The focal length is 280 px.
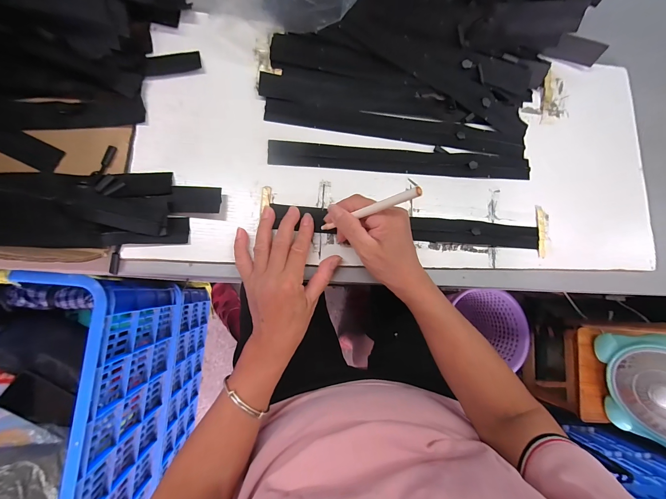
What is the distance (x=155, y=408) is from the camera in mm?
673

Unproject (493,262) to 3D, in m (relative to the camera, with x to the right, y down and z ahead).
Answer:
(0.209, 0.017, 0.371)

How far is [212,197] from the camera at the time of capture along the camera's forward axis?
0.321 m

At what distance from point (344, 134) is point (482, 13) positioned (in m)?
0.224

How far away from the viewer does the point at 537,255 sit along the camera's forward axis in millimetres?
379

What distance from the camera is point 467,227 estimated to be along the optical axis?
361mm

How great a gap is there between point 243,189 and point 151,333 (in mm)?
478

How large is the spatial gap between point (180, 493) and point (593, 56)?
0.741 meters

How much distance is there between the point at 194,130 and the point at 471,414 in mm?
481

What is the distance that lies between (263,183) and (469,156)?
270 millimetres

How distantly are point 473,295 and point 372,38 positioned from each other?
0.883 m

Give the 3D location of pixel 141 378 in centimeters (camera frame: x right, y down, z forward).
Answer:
(-41.1, 27.8, 61.1)

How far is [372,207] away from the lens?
0.933 feet

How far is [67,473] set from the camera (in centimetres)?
39.4

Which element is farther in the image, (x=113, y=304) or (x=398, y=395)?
(x=113, y=304)

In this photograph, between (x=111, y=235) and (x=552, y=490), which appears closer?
(x=552, y=490)

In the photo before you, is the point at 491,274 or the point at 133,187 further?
the point at 491,274

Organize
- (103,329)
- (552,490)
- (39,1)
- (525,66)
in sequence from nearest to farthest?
(552,490) < (39,1) < (525,66) < (103,329)

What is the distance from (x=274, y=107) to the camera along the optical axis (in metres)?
0.356

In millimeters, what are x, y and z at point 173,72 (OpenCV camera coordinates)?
(-193, -214, 345)

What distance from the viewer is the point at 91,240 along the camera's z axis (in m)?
0.306

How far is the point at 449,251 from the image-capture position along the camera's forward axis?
0.366 metres

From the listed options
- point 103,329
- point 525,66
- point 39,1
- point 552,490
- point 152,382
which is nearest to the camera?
point 552,490
